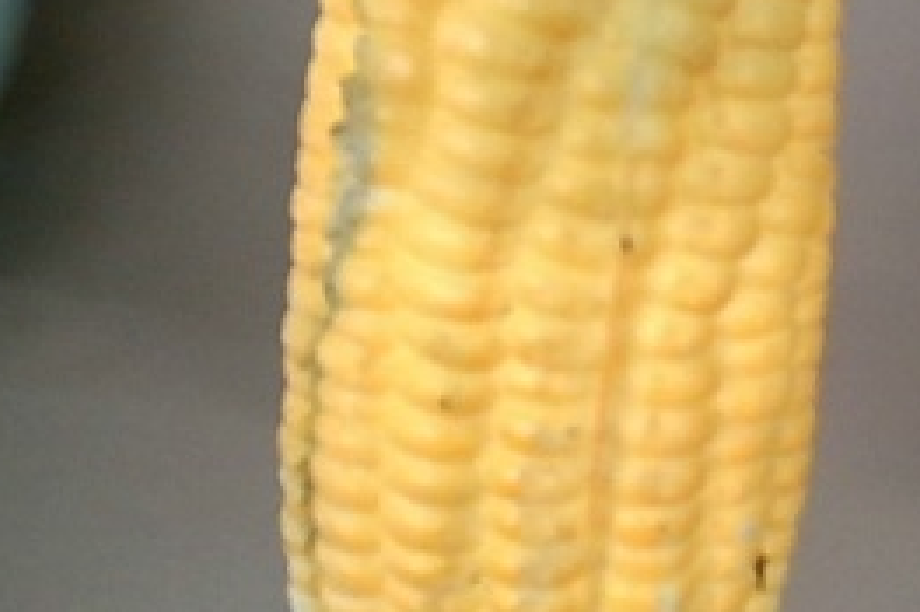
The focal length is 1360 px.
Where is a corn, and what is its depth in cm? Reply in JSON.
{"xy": [568, 124], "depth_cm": 10.1}
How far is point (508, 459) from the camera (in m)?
0.11
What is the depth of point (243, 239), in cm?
43.0
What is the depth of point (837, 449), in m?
0.41
